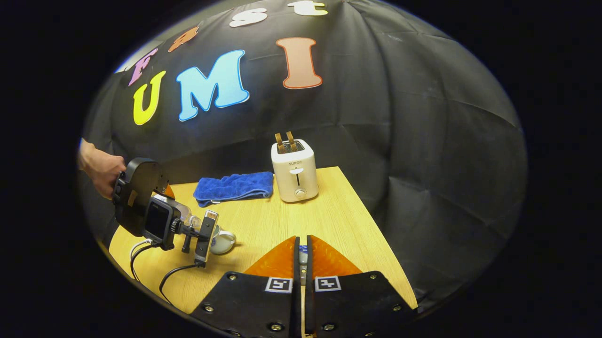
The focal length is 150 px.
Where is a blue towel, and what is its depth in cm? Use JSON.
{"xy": [247, 186], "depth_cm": 51.5}
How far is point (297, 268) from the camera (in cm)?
8.3
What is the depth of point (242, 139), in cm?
57.5
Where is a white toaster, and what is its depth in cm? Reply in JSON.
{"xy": [293, 163], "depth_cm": 39.6}
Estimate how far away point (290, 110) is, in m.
0.549
